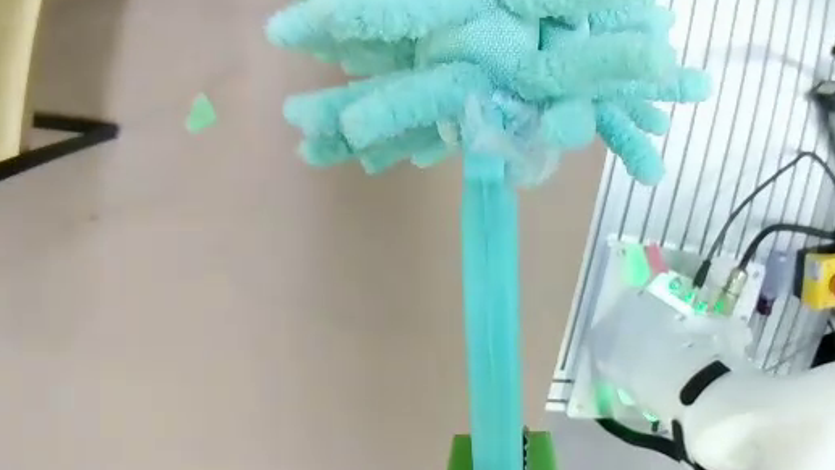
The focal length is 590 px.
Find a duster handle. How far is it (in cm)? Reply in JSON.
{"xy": [496, 391], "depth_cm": 10.8}
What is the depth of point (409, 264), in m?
0.493
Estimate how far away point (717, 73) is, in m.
0.616
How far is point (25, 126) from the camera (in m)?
0.246
